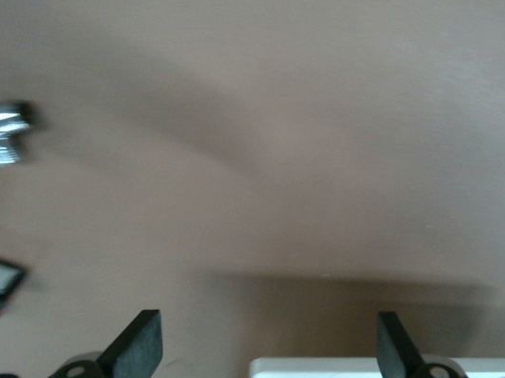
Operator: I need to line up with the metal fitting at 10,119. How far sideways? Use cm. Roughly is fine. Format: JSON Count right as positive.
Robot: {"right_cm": -16}
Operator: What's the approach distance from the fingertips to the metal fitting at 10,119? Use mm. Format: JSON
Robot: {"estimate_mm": 68}
